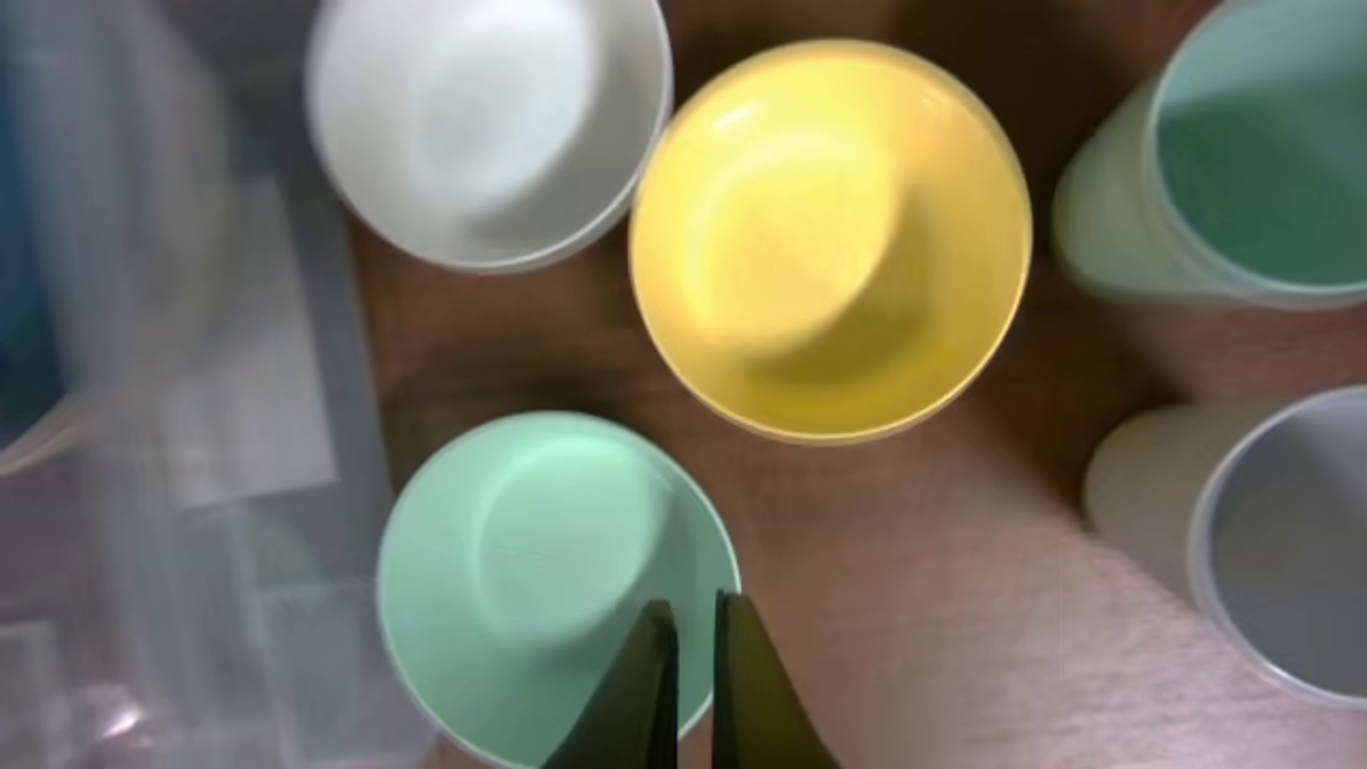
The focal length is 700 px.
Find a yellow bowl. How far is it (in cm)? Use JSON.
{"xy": [834, 216], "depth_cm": 25.3}
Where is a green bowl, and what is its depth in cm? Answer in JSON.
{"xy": [558, 526], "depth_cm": 26.7}
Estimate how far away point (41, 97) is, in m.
0.277
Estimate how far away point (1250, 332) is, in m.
0.241
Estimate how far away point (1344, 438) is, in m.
0.207
